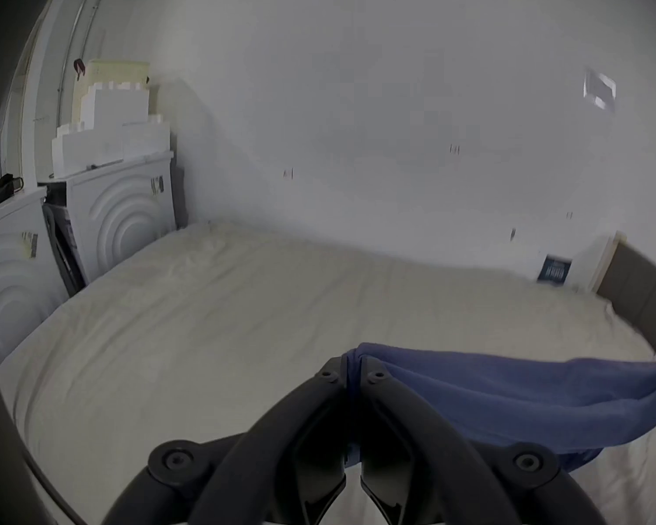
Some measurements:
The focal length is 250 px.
Query: Does the spot at pixel (274, 358) appear closer to the camera than the spot at pixel (411, 245) in this picture? (Y/N)
Result: Y
Query: The spot at pixel (411, 245) to the spot at pixel (274, 358), how far (mm)? Tell me briefly.
Result: About 725mm, straight-line.
Query: Estimate the distance from the camera to the spot at pixel (314, 174). (in mm) Tell me briefly.
Result: It's roughly 960mm from the lens.
